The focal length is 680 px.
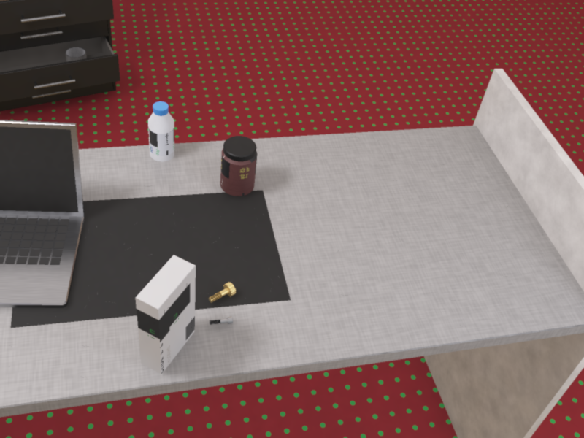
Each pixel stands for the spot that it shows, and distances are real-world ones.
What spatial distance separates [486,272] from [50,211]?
832 mm

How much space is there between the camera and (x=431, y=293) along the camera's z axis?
4.148 ft

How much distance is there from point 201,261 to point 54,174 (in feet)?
1.01

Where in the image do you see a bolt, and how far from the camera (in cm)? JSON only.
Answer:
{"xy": [226, 290], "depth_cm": 119.4}

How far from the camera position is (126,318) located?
45.33 inches

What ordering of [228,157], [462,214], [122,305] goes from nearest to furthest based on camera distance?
[122,305] → [228,157] → [462,214]

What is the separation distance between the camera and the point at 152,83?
9.456ft

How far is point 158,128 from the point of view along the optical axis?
137.2 centimetres

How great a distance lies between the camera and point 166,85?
9.455ft

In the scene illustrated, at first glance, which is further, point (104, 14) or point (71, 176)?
point (104, 14)

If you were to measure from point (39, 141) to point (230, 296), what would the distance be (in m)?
0.43

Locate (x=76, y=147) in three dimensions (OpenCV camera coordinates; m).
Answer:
(-0.379, -0.126, 1.203)

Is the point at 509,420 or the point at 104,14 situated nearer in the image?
the point at 509,420

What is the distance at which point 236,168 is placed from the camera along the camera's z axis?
132.6cm

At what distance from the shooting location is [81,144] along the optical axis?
256.4cm

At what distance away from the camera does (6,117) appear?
2.62 metres

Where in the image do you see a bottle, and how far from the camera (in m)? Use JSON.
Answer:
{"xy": [161, 133], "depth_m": 1.381}

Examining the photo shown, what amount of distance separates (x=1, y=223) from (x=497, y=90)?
1078mm

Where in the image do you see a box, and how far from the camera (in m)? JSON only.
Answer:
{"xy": [166, 313], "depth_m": 0.998}

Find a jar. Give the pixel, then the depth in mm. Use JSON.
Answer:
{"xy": [238, 166], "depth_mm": 1320}

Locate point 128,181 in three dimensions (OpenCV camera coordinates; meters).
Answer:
(-0.331, -0.076, 1.382)
